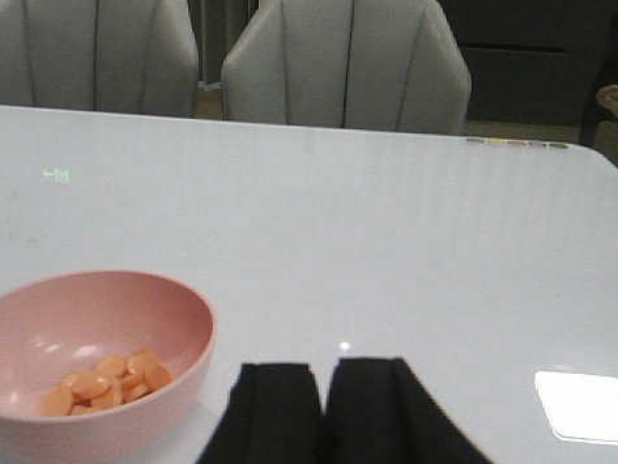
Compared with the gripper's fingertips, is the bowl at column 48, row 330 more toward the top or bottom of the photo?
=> top
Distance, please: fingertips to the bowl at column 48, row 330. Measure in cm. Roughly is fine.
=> 30cm
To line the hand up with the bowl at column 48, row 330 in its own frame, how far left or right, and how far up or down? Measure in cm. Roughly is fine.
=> 15cm left / 11cm down
